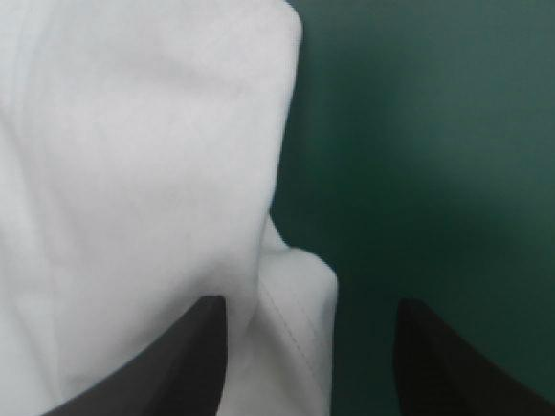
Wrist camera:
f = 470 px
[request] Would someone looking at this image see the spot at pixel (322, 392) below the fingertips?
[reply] Yes.
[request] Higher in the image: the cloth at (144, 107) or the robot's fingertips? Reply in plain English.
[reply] In the image, the cloth at (144, 107) appears higher than the robot's fingertips.
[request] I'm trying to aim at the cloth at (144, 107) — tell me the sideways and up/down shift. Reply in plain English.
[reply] Needs 43 mm to the left and 54 mm up to point at the cloth at (144, 107).
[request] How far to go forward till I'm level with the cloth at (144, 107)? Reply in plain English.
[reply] That'd be 21 mm.
